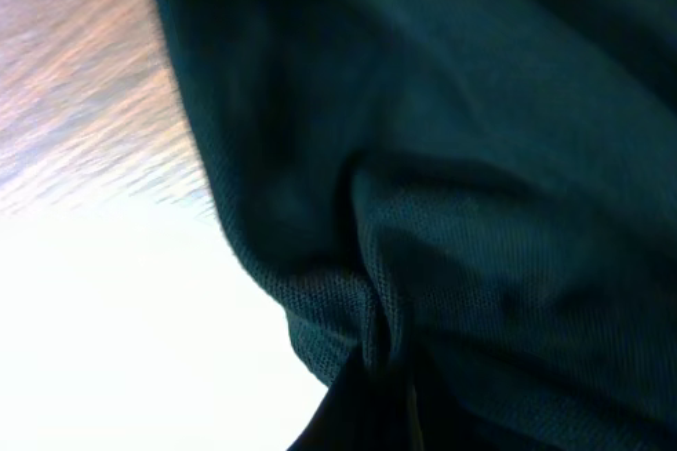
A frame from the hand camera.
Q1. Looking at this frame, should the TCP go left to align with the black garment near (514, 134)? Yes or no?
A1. no

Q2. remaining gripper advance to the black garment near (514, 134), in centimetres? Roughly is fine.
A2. 3

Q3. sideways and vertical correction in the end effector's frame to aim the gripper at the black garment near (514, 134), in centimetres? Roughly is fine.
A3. right 3 / up 4

